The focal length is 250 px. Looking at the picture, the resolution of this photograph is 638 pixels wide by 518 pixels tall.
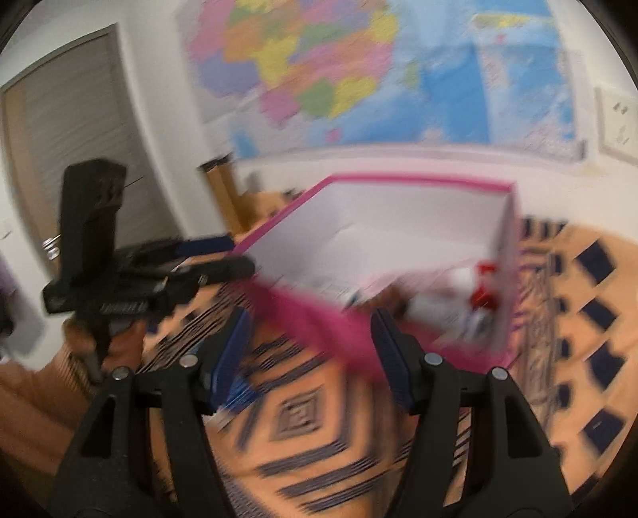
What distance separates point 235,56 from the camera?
427mm

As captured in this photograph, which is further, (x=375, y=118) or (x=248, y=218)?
(x=248, y=218)

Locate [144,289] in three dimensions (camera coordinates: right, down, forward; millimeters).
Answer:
(-97, 23, 120)

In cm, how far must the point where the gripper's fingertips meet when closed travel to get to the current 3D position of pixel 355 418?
13.3

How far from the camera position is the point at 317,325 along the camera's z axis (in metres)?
0.198

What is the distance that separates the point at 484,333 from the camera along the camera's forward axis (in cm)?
18.5

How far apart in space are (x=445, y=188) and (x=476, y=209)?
0.052 metres

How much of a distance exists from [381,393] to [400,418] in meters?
0.033

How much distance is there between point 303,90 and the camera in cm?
38.8

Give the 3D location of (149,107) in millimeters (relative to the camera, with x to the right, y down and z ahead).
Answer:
(-865, -773, 950)

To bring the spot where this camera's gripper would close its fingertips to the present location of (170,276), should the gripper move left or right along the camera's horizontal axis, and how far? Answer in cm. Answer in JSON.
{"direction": "left", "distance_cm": 9.0}

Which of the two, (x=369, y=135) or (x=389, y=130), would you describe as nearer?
(x=389, y=130)

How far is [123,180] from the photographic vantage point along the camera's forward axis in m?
0.174

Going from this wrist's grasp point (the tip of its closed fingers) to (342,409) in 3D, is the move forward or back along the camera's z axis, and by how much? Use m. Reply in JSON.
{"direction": "forward", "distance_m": 0.063}

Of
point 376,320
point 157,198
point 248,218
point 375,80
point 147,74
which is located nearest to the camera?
point 376,320

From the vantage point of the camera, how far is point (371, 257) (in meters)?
0.360

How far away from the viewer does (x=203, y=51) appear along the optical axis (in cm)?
47.5

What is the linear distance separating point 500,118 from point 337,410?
38.3 cm

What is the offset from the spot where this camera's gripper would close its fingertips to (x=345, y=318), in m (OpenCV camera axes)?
(0.023, 0.009, 0.029)

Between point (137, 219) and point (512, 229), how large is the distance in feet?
5.161

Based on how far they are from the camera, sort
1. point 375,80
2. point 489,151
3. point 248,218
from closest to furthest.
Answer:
point 489,151 < point 375,80 < point 248,218

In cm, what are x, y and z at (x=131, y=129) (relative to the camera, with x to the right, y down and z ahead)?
(-103.4, -69.9, 101.5)

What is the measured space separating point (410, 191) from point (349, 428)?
0.998 ft

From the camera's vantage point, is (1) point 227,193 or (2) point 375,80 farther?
(1) point 227,193

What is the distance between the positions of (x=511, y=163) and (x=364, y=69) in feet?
0.832

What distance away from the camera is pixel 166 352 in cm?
30.3

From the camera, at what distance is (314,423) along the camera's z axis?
186mm
